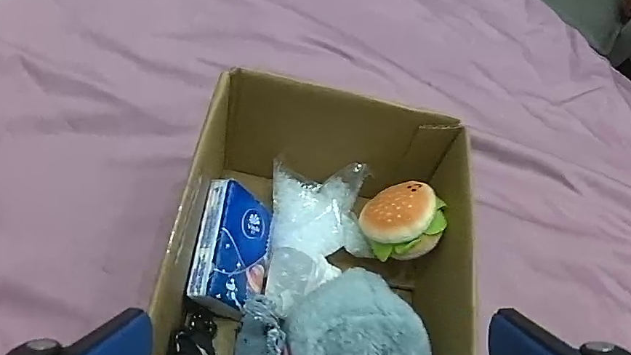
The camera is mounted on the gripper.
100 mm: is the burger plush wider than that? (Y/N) N
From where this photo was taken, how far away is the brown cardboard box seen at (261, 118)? ~339 mm
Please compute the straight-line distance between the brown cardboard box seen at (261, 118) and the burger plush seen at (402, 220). ~110 mm
